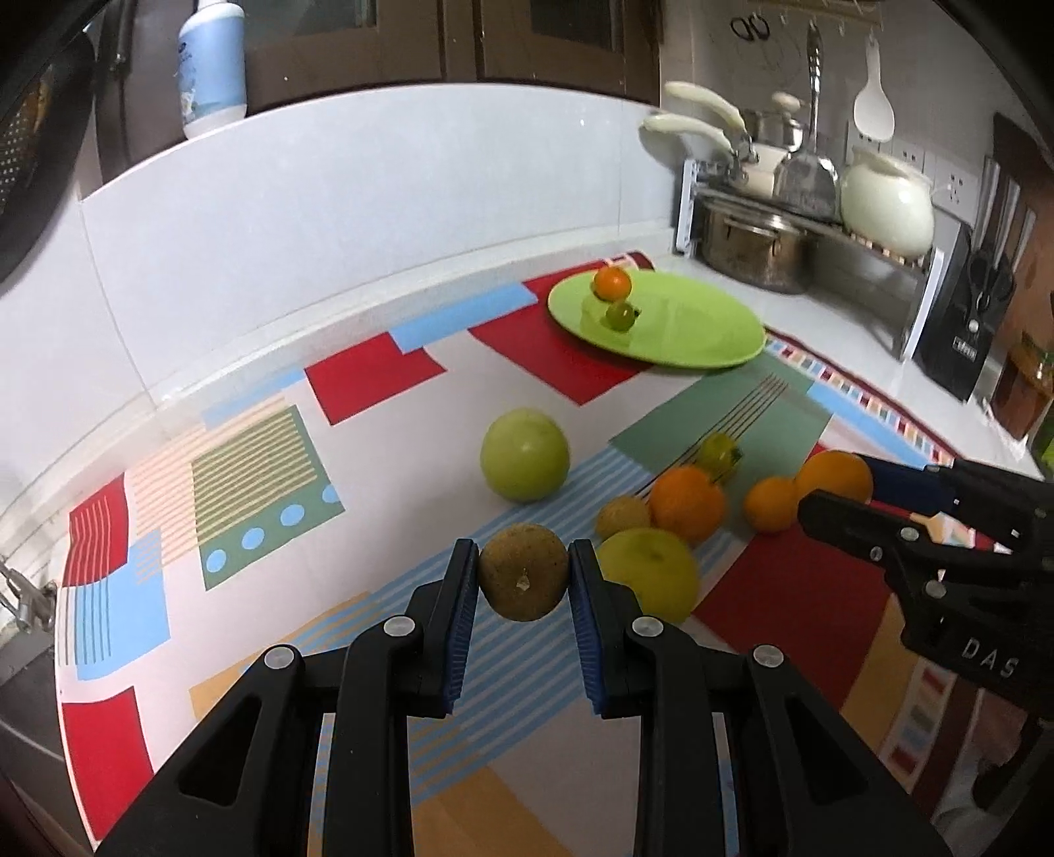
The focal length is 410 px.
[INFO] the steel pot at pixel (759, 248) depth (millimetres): 442
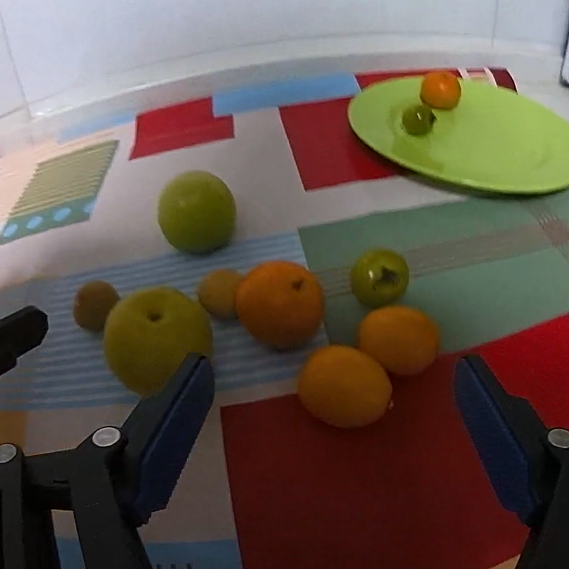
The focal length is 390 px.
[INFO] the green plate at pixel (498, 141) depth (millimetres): 321
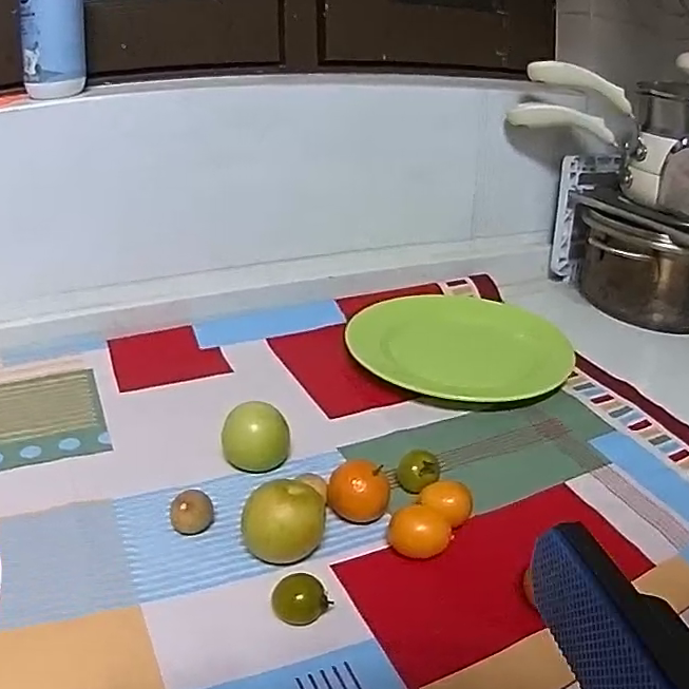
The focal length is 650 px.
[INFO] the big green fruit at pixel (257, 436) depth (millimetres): 438
